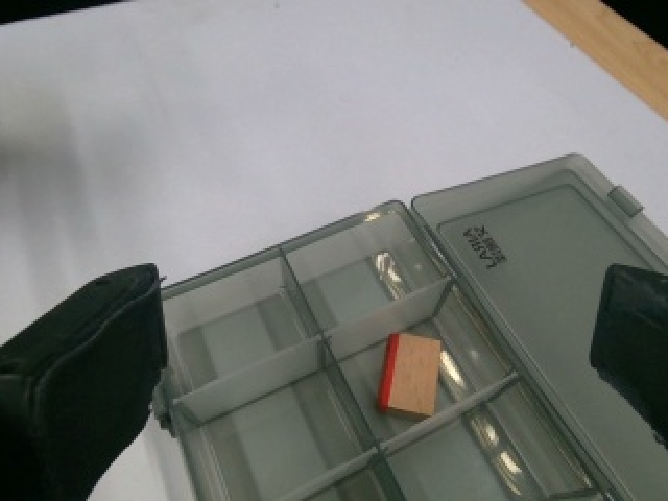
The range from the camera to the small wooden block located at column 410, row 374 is 20.5 centimeters.
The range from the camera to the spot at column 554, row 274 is 24.5 centimeters.
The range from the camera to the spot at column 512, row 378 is 18.1 centimeters.
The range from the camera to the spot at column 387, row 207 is 22.5 centimeters.
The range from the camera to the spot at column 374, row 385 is 21.5 centimeters.
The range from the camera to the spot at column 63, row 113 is 31.1 centimeters.
